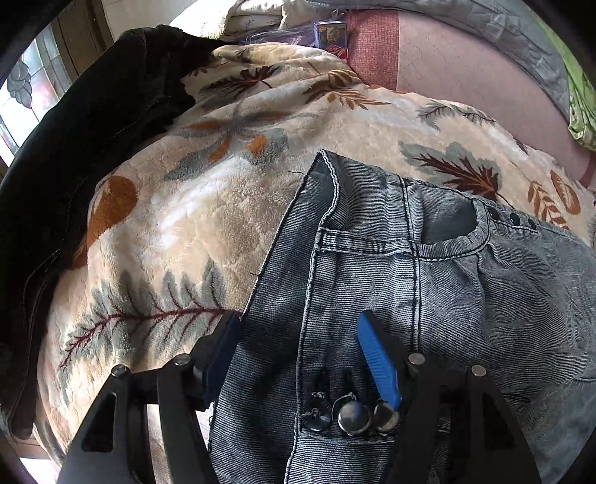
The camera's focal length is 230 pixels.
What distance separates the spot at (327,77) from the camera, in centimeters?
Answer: It's about 25.8 centimeters away.
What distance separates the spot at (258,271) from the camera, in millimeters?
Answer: About 133 millimeters.
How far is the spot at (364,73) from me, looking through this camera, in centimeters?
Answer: About 31.5 centimeters.
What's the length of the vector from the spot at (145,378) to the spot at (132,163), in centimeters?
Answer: About 19.9 centimeters.
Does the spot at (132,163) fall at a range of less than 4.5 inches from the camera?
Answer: no
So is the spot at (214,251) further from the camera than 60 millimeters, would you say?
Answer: yes
